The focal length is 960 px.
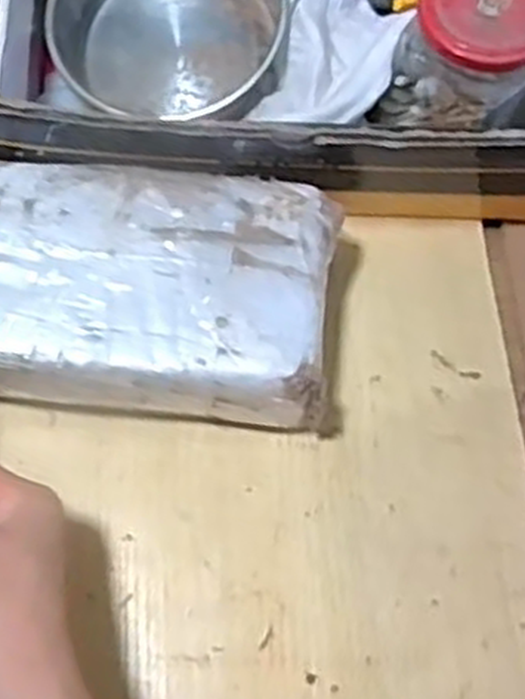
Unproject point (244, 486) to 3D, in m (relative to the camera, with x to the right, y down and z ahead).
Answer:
(-0.009, 0.064, 0.469)

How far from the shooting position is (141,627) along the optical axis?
1.452 ft

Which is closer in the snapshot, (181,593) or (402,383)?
(181,593)

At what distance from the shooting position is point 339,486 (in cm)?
47.2

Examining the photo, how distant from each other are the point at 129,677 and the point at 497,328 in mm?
247

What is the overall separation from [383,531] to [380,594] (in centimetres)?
2.8

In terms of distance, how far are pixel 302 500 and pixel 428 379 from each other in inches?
3.53

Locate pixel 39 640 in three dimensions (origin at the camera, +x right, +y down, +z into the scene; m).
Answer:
(-0.077, 0.098, 0.340)

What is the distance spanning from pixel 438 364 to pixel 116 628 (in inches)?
7.91

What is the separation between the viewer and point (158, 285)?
433 mm

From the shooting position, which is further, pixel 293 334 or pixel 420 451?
pixel 420 451

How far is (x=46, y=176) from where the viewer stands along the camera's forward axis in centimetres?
45.2

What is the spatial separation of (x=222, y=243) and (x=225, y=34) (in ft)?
0.528

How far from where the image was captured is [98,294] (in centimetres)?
43.0

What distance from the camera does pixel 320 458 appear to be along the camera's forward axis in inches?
18.76

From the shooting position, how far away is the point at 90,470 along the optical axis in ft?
1.519

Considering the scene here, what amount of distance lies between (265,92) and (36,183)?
134mm

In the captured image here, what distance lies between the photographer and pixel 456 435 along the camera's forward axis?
0.487 m

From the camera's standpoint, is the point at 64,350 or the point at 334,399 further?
the point at 334,399

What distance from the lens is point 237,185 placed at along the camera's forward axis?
0.453 m

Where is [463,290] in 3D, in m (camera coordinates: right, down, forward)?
(0.105, -0.032, 0.516)
